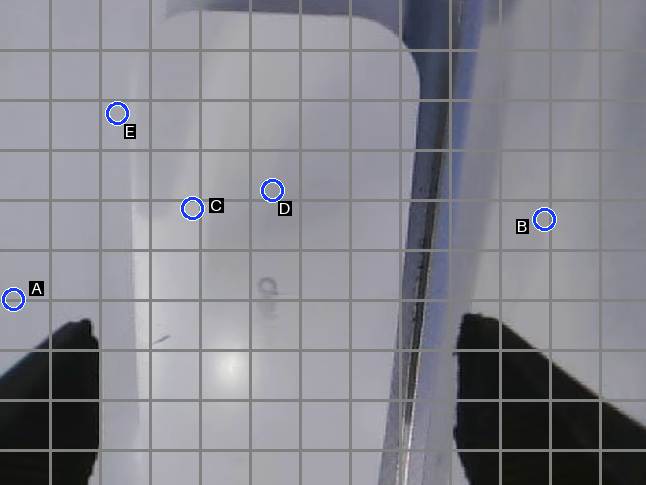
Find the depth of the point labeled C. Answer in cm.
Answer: 15.1 cm.
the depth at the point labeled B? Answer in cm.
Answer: 19.6 cm.
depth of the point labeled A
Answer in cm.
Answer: 19.4 cm.
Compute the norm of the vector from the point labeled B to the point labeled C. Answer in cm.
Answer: 10.3 cm.
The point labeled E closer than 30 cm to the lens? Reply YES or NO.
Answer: YES.
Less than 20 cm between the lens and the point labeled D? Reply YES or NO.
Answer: YES.
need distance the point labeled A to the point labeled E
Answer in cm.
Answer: 6.5 cm.
